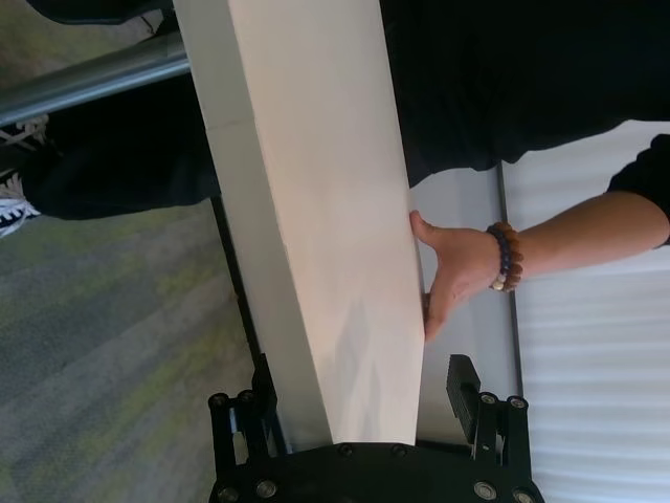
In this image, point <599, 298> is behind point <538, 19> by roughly 32 inches.
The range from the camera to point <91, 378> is 37 inches.
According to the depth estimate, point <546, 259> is 18 inches from the camera.
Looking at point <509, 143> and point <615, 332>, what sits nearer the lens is point <509, 143>.
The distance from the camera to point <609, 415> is 53 inches.
